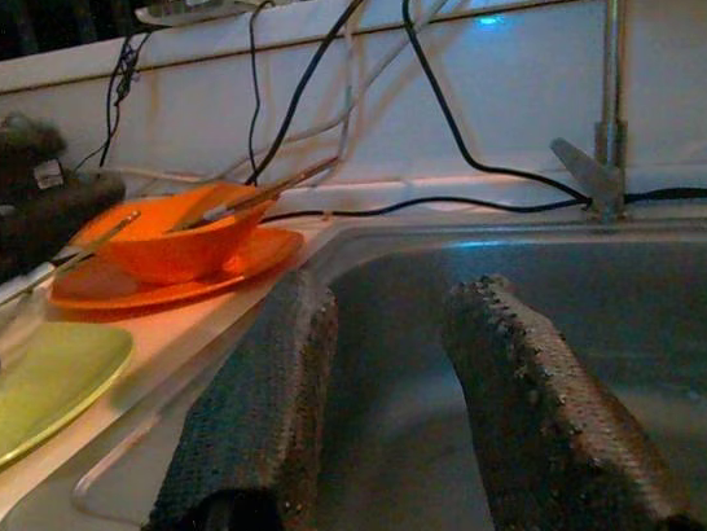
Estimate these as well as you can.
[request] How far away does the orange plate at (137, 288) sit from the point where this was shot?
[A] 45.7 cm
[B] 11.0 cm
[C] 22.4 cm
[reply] A
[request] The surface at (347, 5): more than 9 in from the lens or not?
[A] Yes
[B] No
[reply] A
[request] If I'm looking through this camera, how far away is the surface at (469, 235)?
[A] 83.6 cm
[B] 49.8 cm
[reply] B
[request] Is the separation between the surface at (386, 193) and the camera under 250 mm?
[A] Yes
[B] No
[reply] B
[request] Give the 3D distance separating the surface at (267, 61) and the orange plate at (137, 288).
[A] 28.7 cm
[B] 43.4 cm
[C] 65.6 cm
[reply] A
